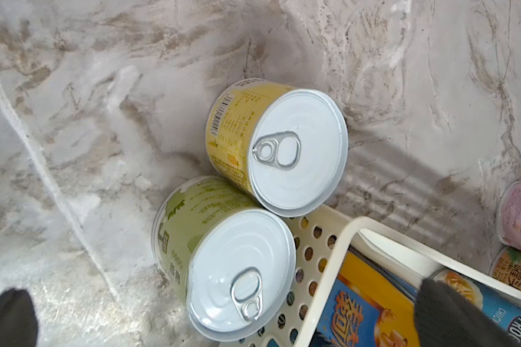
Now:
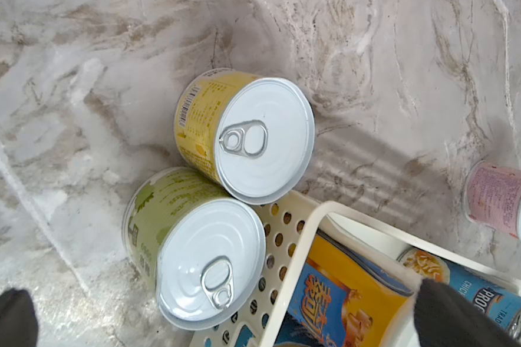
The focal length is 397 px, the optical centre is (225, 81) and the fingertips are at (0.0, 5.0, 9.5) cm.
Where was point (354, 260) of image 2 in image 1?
[388, 279]
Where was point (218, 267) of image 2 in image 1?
[248, 278]
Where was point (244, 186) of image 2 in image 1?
[276, 198]
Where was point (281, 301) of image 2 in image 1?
[311, 317]
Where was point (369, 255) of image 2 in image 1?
[404, 275]
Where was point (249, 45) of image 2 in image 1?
[281, 56]
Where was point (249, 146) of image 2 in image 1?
[282, 157]
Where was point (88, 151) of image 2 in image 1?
[121, 157]
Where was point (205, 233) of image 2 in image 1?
[236, 243]
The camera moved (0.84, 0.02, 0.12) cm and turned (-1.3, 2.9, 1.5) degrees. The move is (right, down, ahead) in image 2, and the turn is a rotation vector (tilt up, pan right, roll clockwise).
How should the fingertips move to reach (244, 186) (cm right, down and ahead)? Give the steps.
Same point in image 1: (276, 198)
Lens distortion: small
Corrected for the turn = (276, 198) rotated by (1.3, -2.9, -1.5) degrees = (258, 187)
Parallax in x = 258 - 244 = 14 px
Pixels from centre = 258 - 225 = 33 px
Depth = (focal length * move right - pixels from centre * move ahead) / parallax = (397 * 0.84 - 33 * 0.12) / 14 = (333.48 - 3.96) / 14 = 329.52 / 14 = 23.5 cm
Right of the camera ~ 1.1 cm
Down from the camera ~ 5.8 cm
Offset = (right, down, depth) - fingertips = (1.1, 5.8, 23.5) - (0.0, 5.0, 9.5) = (1.1, 0.8, 14.0) cm
Between the fingers? no
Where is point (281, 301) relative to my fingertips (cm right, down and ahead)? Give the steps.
Same point in image 1: (311, 317)
Lens distortion: small
Corrected for the turn = (311, 317) rotated by (1.3, -2.9, -1.5) degrees = (295, 301)
Parallax in x = 295 - 281 = 14 px
Pixels from centre = 295 - 225 = 70 px
Depth = (focal length * move right - pixels from centre * move ahead) / parallax = (397 * 0.84 - 70 * 0.12) / 14 = (333.48 - 8.4) / 14 = 325.08 / 14 = 23.2 cm
Right of the camera ~ 3.2 cm
Down from the camera ~ 12.0 cm
Offset = (right, down, depth) - fingertips = (3.2, 12.0, 23.2) - (0.0, 5.0, 9.5) = (3.2, 7.0, 13.7) cm
Between the fingers? no
